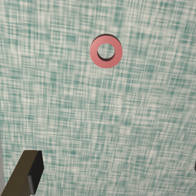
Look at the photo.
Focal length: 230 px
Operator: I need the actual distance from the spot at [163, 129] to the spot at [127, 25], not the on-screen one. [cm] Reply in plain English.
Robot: The spot at [127, 25] lies at a distance from the spot at [163, 129] of about 23.4 cm.
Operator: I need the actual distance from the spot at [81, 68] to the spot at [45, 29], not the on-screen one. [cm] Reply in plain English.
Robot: The spot at [45, 29] lies at a distance from the spot at [81, 68] of about 9.3 cm.
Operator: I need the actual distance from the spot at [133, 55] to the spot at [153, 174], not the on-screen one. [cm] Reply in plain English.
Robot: The spot at [153, 174] lies at a distance from the spot at [133, 55] of about 29.9 cm.
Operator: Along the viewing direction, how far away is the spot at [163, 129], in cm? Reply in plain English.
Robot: The camera sees the spot at [163, 129] at a depth of 49.5 cm.
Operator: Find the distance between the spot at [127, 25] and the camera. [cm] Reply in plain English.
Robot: Seen from the camera, the spot at [127, 25] lies at a depth of 40.7 cm.
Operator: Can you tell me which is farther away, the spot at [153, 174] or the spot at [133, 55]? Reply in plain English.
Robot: Measured from the camera, the farther of the spot at [153, 174] and the spot at [133, 55] is the spot at [153, 174].
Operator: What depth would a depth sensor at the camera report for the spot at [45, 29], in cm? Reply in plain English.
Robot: The spot at [45, 29] lies at roughly 41.6 cm from the camera.
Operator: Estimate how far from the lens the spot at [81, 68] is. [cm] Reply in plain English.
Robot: From the viewpoint of this photo, the spot at [81, 68] is 44.4 cm away.
